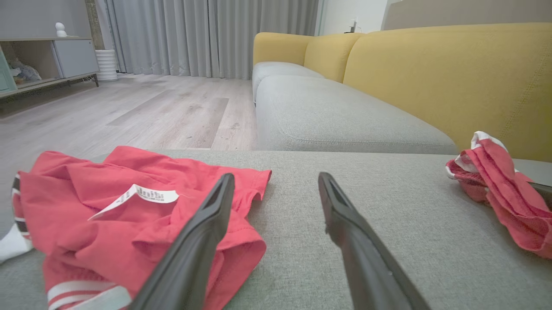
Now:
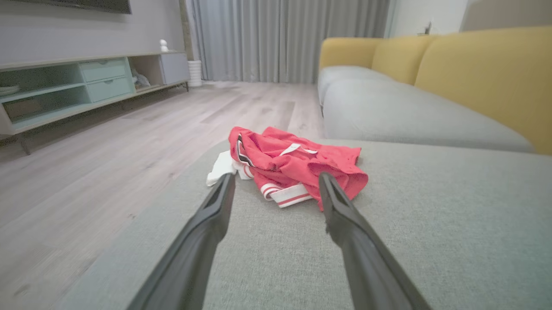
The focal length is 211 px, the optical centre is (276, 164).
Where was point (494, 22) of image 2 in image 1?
[411, 22]
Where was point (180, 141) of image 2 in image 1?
[75, 151]
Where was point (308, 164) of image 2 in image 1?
[134, 243]
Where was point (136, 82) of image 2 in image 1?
[19, 76]
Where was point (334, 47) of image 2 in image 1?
[266, 42]
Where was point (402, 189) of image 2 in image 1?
[324, 245]
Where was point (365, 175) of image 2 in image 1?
[260, 241]
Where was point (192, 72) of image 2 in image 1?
[103, 63]
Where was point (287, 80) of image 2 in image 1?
[221, 75]
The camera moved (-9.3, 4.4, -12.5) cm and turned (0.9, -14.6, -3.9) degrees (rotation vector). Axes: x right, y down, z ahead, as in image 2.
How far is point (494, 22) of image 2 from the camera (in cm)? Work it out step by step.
In image 1: (411, 22)
Lens distortion: too large to triangulate
Depth by eye ≈ 113.8 cm
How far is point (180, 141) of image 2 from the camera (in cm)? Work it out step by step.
In image 1: (75, 151)
Lens distortion: too large to triangulate
Depth by eye ≈ 138.2 cm
